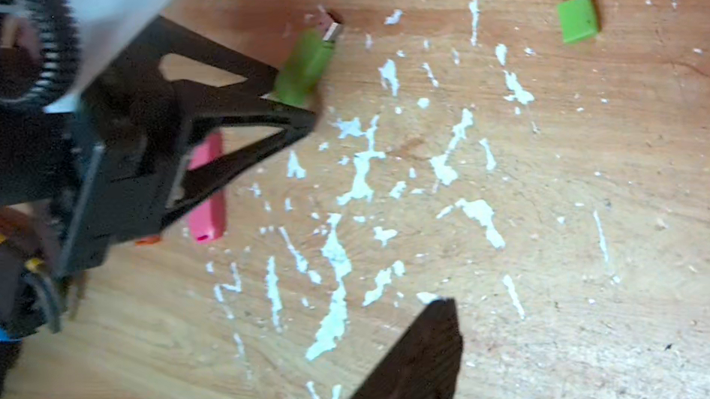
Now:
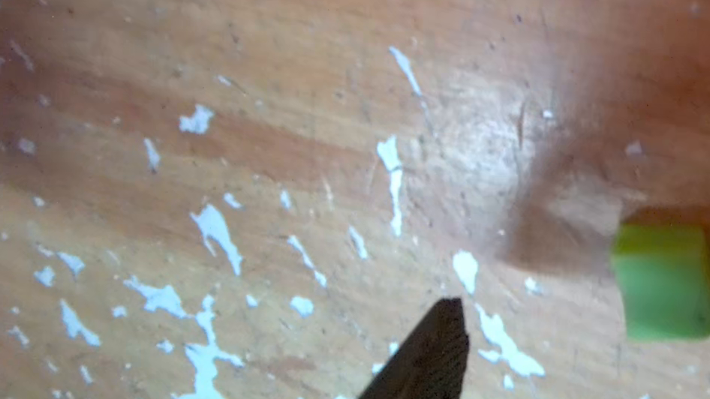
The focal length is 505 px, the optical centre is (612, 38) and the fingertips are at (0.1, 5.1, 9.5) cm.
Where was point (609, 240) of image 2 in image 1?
[557, 16]
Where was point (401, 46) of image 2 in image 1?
out of view
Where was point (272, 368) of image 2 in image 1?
[400, 152]
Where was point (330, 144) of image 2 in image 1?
[450, 10]
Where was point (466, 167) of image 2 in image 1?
[503, 3]
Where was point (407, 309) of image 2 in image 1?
[473, 84]
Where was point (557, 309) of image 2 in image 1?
[538, 59]
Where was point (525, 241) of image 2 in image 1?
[525, 29]
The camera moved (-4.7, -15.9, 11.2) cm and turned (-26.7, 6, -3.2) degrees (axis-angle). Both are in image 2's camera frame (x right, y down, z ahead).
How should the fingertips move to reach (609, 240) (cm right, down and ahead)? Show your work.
Same point in image 1: (557, 16)
Lens distortion: small
Without the rotation = (557, 16) rotated by (26.7, -6, 3.2) degrees = (498, -253)
Shift in y = -253 - 240 = -493 px
Pixels from centre = -253 - 38 = -291 px
Depth = (focal length × move down - pixels from centre × move ahead) / shift = (505 × (-15.9) - (-291) × 11.2) / (-493) = (-8029.5 - (-3259.2)) / (-493) = -4770.3 / (-493) = 9.7 cm
Right of the camera ≈ -0.1 cm
Down from the camera ≈ 3.6 cm
Offset = (right, down, depth) - fingertips = (-0.1, 3.6, 9.7) - (0.1, 5.1, 9.5) = (-0.2, -1.5, 0.2) cm
Would closing now pinch that exact spot? maybe
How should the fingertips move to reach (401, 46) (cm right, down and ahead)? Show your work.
Same point in image 1: out of view, so can't triangulate
Depth by eye ≈ 10.0 cm
Right of the camera = (x - centre x) × depth / focal length = (401 - 612) × 10.0 / 505 = -4.2 cm
Down from the camera = (y - centre y) × depth / focal length = (46 - 38) × 10.0 / 505 = 0.2 cm
Offset = (right, down, depth) - fingertips = (-4.2, 0.2, 10.0) - (0.1, 5.1, 9.5) = (-4.3, -4.9, 0.5) cm
Would closing now pinch that exact spot? no
